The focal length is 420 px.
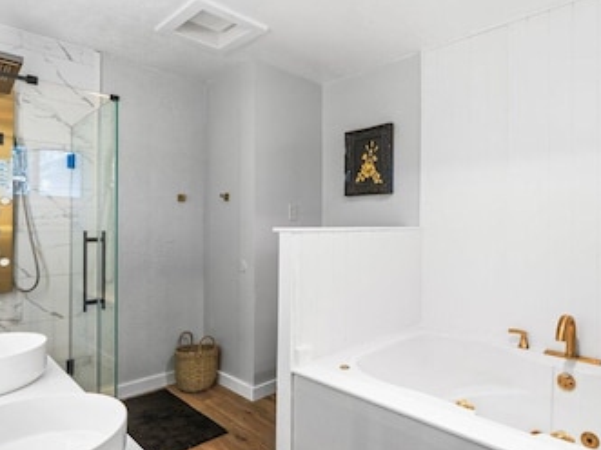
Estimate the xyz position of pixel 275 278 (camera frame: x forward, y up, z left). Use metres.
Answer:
(3.10, -0.39, 0.17)

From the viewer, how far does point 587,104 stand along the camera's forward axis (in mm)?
2029

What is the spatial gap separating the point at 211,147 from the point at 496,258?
7.35 ft

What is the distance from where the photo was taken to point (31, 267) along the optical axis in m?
1.89

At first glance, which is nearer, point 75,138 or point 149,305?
point 75,138

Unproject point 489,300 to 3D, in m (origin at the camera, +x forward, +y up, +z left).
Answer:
(2.39, -0.43, -1.11)

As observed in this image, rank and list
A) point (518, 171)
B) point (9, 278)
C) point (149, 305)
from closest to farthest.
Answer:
point (9, 278) → point (518, 171) → point (149, 305)

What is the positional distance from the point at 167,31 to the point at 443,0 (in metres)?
1.57

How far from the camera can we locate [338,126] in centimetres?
327

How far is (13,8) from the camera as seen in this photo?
2283 mm

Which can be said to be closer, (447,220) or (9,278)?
(9,278)

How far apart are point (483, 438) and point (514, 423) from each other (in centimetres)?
90

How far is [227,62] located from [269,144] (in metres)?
0.65

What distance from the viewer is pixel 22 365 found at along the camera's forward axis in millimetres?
1286

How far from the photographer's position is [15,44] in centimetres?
253

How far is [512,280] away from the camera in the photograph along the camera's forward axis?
230cm

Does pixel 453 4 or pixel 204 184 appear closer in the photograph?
pixel 453 4

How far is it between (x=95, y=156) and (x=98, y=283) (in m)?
0.59

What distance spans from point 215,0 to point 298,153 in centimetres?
130

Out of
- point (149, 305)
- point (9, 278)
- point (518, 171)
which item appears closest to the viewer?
point (9, 278)

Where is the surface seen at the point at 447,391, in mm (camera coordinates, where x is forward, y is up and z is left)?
(2336, -933, -839)

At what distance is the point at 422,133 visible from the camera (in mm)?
2711

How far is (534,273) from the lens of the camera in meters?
2.22
